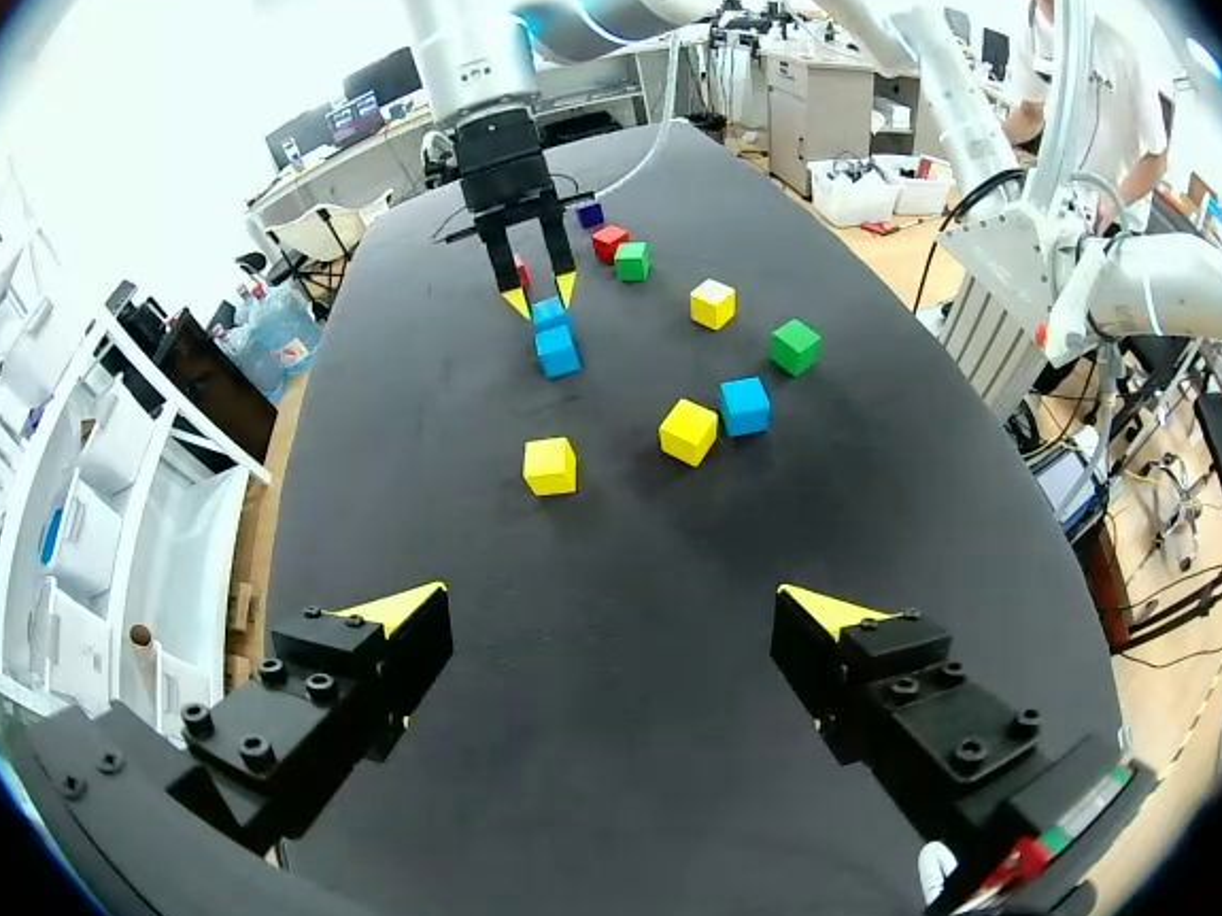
### Ranking the small green cube seen at column 634, row 258 and the yellow cube seen at column 689, row 423 by distance from the camera, which comes out farther? Answer in a sentence.
The small green cube is the farther one.

### Is the yellow cube seen at column 689, row 423 small enough across to fit a 8.8 centimetres opening? (yes/no)
yes

